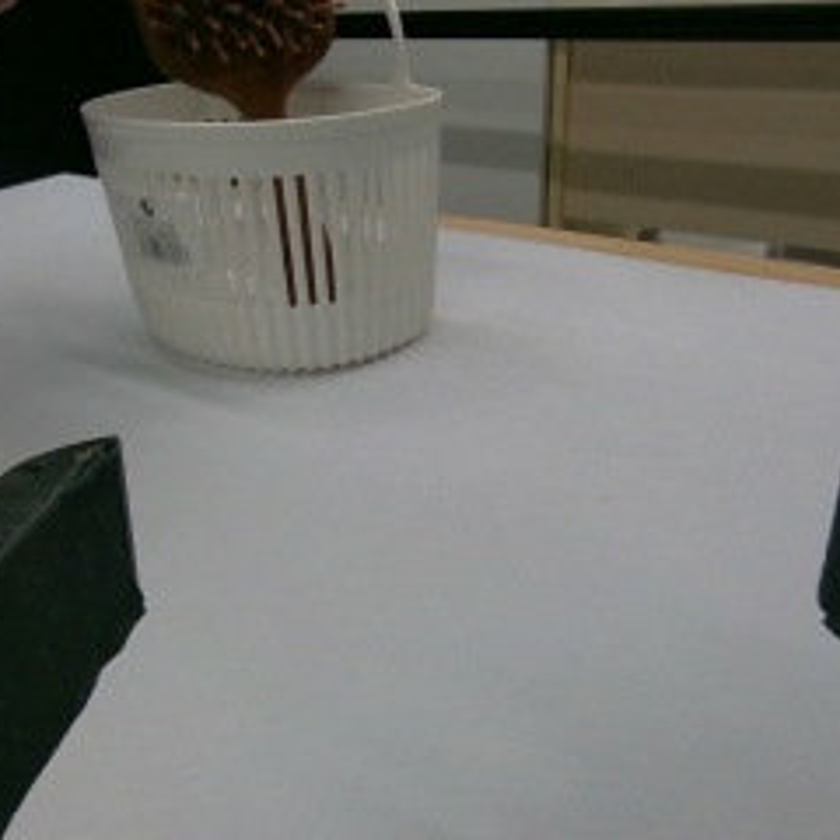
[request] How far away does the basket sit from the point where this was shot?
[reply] Approximately 11.3 in
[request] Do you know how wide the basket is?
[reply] Approximately 5.3 in
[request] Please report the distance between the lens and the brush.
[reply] Approximately 12.3 in
